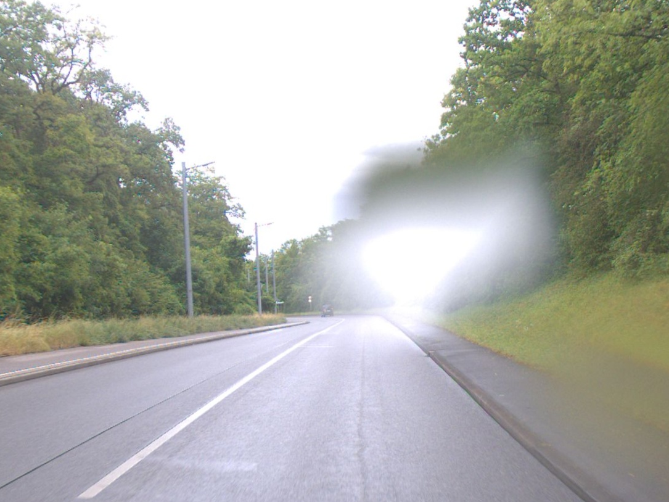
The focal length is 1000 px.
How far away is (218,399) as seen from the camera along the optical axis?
1428 cm

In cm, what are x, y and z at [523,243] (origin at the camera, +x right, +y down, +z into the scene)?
(905, -35, 4790)

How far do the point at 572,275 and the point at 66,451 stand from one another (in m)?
33.3

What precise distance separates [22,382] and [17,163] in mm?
29072

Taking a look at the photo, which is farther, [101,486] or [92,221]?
[92,221]

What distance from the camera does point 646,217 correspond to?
2944 cm

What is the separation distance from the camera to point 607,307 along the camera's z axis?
26086mm

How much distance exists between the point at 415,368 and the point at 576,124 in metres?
17.6

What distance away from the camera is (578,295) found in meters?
33.5

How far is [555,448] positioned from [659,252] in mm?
21546

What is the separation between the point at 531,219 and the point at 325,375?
2678 centimetres

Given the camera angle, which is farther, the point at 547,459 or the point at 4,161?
the point at 4,161

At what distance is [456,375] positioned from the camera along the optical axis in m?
17.5

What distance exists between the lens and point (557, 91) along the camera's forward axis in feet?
153

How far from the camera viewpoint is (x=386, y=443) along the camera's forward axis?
33.2 ft

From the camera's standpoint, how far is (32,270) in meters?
38.2

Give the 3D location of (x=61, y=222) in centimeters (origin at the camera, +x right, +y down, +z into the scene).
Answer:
(-1145, -114, 4179)

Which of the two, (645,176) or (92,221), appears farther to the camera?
(92,221)

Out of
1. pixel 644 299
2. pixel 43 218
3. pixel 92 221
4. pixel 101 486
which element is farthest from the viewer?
pixel 92 221

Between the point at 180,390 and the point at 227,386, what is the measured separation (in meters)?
1.02

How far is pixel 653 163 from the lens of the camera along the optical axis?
27596 millimetres

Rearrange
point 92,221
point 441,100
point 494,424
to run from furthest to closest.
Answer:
1. point 441,100
2. point 92,221
3. point 494,424

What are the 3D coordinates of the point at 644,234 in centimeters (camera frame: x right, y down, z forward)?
(891, -44, 2874)
